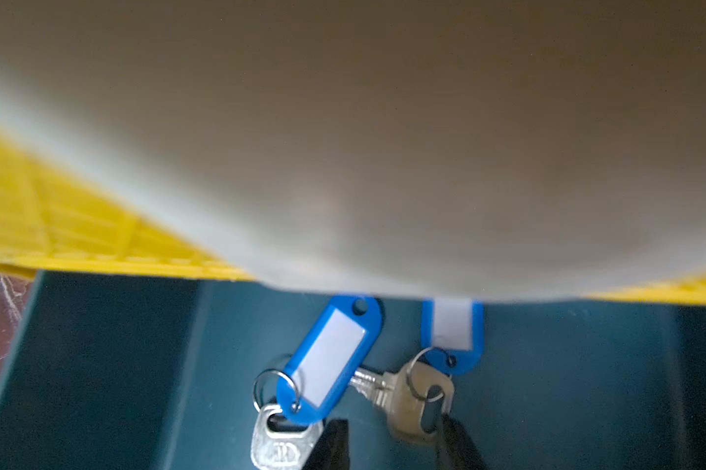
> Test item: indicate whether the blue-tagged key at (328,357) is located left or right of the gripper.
left
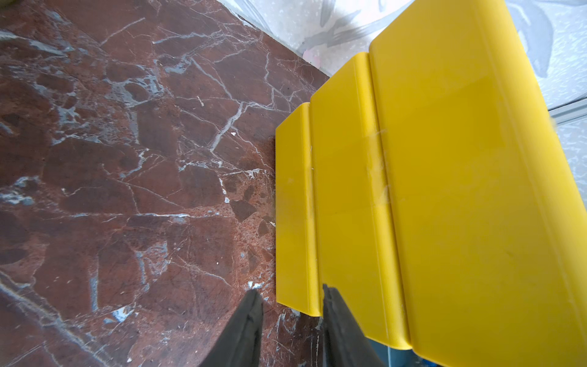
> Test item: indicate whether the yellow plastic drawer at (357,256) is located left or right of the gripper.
right
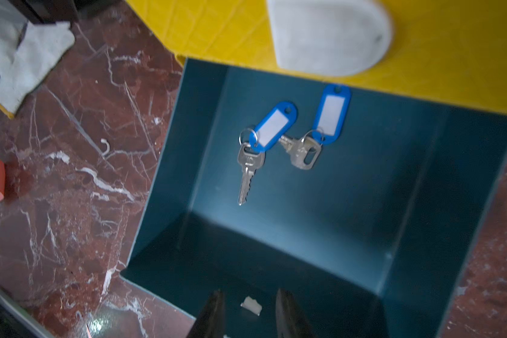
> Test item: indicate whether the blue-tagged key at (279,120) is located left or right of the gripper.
right
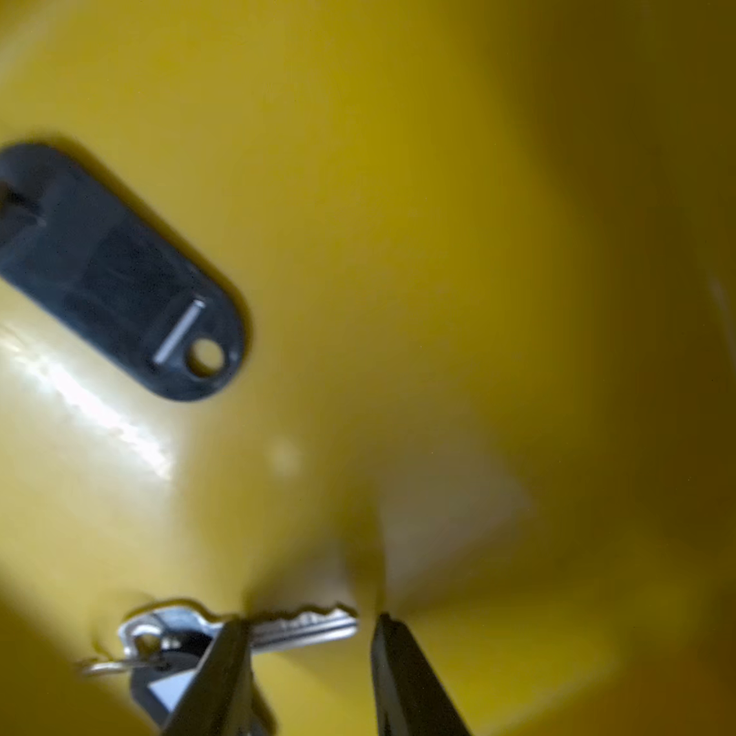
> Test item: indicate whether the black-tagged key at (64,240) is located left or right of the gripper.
left
